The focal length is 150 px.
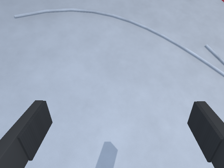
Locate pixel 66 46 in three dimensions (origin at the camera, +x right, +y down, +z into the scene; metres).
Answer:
(-0.083, -0.069, 0.277)

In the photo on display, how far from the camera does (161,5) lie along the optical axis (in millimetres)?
360

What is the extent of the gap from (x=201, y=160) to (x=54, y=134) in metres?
0.213

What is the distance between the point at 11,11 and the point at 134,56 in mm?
258

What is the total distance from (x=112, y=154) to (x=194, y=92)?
0.574 feet

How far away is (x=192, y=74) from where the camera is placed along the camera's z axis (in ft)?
0.903

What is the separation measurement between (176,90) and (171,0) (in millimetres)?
258

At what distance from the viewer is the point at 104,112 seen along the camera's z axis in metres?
0.227

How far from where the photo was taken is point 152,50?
0.958 feet

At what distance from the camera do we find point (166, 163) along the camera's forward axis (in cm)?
20.2

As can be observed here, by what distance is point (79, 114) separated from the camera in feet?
0.731

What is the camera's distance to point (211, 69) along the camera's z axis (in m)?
0.284

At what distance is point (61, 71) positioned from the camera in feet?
0.826

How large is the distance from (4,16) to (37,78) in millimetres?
160

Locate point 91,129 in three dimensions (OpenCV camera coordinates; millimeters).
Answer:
(-29, 65, 214)

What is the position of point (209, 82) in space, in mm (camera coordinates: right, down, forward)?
(184, -4, 271)

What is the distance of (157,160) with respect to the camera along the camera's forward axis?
0.668 feet

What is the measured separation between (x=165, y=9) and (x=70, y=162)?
1.218ft
